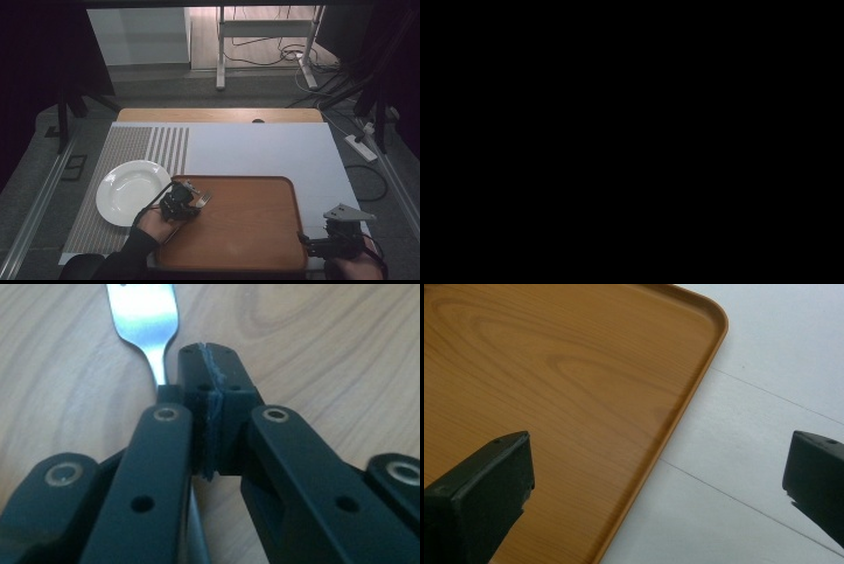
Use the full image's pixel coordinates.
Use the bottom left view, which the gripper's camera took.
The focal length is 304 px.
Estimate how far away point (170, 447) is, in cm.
6.7
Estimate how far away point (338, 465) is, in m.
0.061
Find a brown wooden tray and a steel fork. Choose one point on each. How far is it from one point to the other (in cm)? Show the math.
Brown wooden tray: at (341, 308), depth ≈ 12.4 cm
Steel fork: at (140, 297), depth ≈ 11.2 cm
Gap in the image plane ≈ 8.1 cm
Depth gap = 12.4 - 11.2 = 1.2 cm
Total distance = sqrt(gap in the image plane^2 + depth gap^2) = sqrt(8.1^2 + 1.2^2) = 8.2 cm
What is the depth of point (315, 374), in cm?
11.9
